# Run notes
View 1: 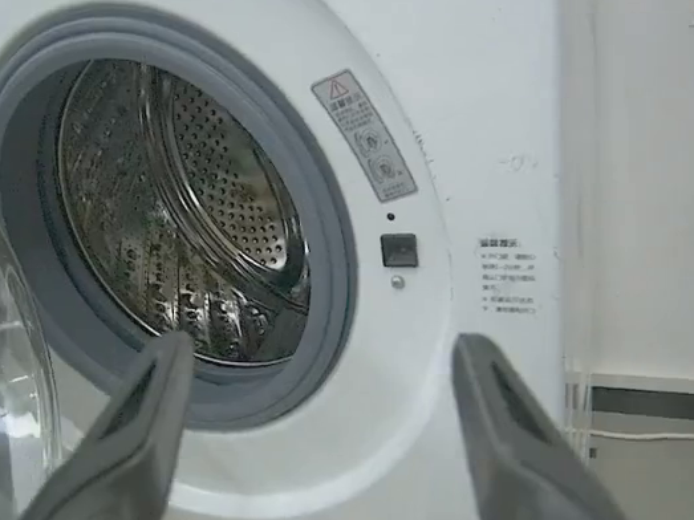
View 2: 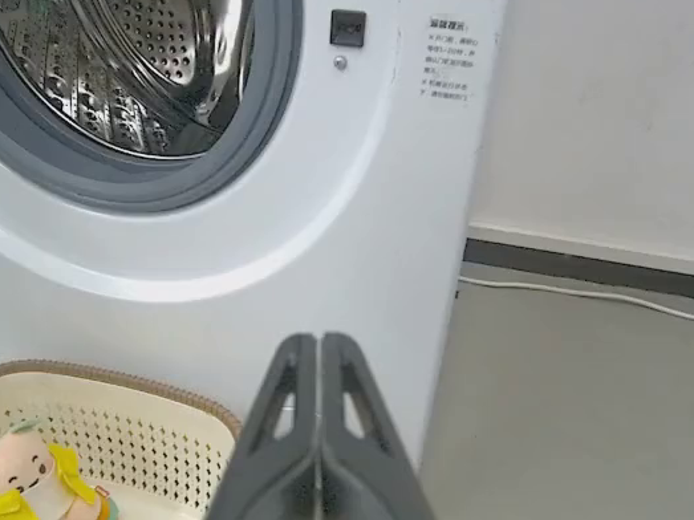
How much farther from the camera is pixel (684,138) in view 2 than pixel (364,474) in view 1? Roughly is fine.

44 cm

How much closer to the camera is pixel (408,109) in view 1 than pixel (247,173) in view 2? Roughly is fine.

15 cm

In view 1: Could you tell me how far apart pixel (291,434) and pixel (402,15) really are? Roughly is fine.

32 cm

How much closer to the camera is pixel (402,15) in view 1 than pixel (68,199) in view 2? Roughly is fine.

23 cm

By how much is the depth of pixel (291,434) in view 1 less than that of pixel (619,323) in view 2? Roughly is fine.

49 cm

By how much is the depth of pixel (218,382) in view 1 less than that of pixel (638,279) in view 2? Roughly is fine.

50 cm

